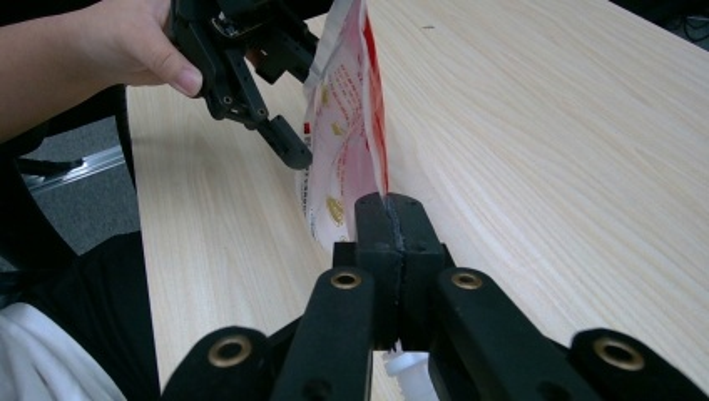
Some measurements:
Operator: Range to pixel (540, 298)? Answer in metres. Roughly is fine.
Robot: 0.26 m
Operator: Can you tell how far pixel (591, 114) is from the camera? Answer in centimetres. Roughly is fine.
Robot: 35 cm
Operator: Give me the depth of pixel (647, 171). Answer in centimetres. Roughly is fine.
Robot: 31 cm
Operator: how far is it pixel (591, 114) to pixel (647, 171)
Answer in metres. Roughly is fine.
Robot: 0.08 m
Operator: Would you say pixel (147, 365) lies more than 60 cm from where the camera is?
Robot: No
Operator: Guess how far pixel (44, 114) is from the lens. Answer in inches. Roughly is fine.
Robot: 12 in
